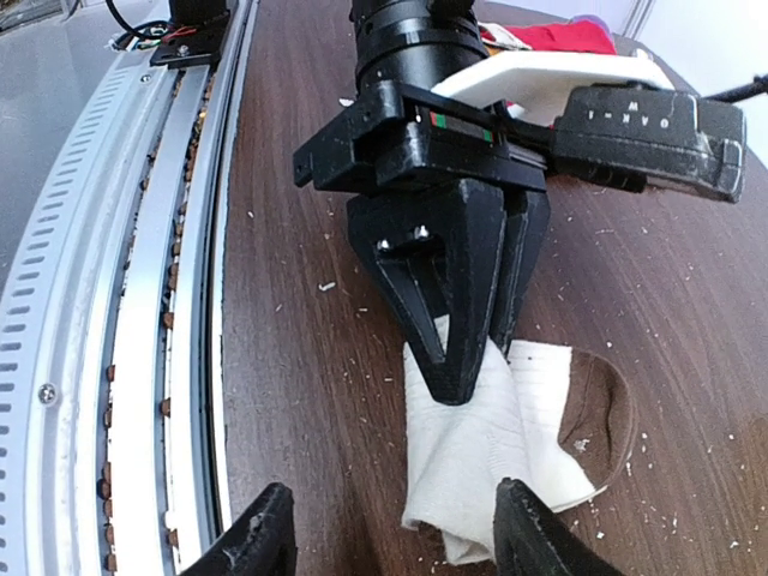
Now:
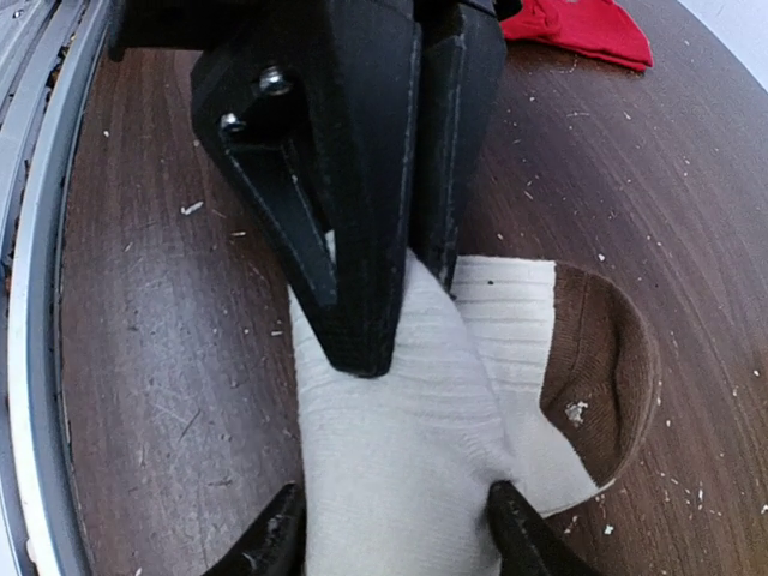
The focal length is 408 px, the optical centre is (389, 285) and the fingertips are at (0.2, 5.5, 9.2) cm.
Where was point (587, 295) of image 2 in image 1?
[591, 370]
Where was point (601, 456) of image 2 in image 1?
[597, 471]
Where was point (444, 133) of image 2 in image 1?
[512, 270]
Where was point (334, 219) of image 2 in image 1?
[452, 316]
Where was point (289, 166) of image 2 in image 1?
[412, 273]
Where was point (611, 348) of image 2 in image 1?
[606, 405]
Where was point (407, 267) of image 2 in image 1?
[486, 344]
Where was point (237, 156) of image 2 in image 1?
[383, 266]
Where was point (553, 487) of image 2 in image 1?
[561, 492]
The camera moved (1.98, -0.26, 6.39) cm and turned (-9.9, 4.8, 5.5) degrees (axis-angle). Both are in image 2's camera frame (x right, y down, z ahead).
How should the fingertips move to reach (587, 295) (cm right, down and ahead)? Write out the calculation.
In image 1: (591, 370)
Lens distortion: too large to triangulate
Estimated depth ≈ 11.6 cm
Right of the camera ≈ 6.1 cm
Down from the camera ≈ 0.3 cm
Offset = (right, down, depth) - fingertips = (6.1, 0.3, 11.6) - (0.2, 5.5, 9.2) = (5.9, -5.2, 2.4) cm
Between the fingers? no
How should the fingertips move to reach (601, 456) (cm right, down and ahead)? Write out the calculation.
In image 1: (597, 471)
Lens distortion: too large to triangulate
Estimated depth ≈ 9.6 cm
Right of the camera ≈ 5.9 cm
Down from the camera ≈ 4.8 cm
Offset = (right, down, depth) - fingertips = (5.9, 4.8, 9.6) - (0.2, 5.5, 9.2) = (5.7, -0.7, 0.4) cm
Between the fingers? no
